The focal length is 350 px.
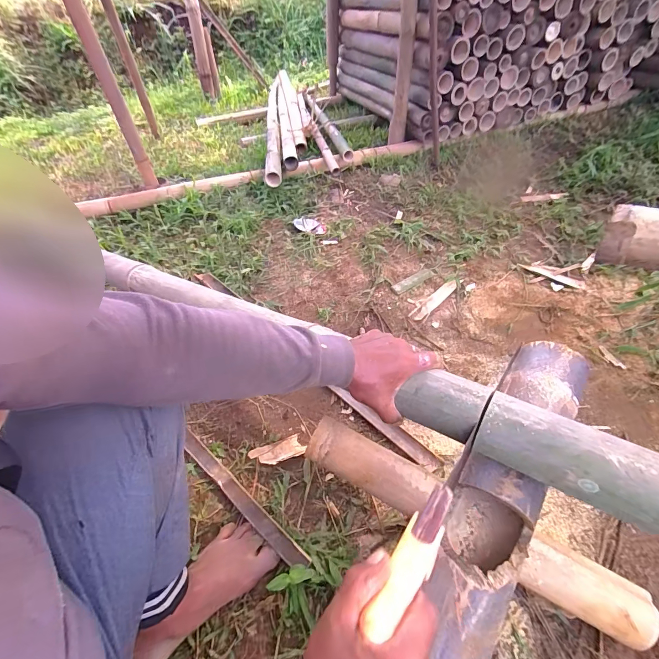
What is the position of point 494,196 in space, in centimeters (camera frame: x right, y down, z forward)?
(60.4, -48.7, 128.3)

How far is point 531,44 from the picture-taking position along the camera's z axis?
1552mm

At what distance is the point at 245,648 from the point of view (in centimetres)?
48.9

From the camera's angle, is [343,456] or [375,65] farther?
[375,65]

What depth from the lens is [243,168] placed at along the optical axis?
1.566 m

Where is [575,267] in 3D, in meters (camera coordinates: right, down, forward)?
(0.728, -0.183, 1.037)

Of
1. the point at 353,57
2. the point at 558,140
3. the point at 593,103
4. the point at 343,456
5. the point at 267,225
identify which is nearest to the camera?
the point at 343,456

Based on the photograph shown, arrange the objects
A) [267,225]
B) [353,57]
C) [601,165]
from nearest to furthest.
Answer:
[267,225] → [601,165] → [353,57]

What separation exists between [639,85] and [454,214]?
1.742 m

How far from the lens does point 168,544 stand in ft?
1.435

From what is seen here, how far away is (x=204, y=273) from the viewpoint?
1131mm

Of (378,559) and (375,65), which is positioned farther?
(375,65)

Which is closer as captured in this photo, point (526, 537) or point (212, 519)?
point (526, 537)

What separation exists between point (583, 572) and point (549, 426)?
246 mm

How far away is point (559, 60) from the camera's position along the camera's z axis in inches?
64.42

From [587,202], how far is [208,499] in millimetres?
1526

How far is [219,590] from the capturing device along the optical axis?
491 mm

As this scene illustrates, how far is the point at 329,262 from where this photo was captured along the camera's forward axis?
3.585 feet

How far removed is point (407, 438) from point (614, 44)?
2240mm

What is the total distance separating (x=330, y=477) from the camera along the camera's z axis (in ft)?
2.090

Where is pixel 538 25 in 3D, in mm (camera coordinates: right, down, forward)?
(908, -1321, 1518)

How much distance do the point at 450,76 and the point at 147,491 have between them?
5.964 ft

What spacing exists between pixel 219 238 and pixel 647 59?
2.402m
